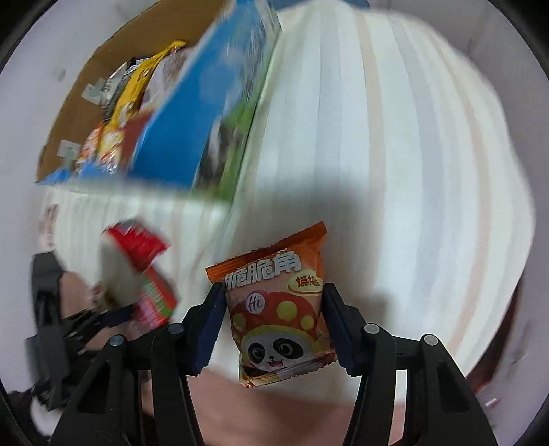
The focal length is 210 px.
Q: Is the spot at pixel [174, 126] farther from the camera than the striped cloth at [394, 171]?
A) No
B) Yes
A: A
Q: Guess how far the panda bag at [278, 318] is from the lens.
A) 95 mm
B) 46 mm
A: A
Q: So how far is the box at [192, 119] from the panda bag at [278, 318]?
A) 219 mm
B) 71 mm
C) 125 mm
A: C
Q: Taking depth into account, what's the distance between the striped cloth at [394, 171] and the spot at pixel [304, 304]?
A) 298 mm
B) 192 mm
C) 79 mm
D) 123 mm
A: D
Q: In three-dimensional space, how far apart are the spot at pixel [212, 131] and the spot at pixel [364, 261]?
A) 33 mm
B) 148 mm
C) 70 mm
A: B
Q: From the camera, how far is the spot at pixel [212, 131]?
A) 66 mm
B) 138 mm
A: B
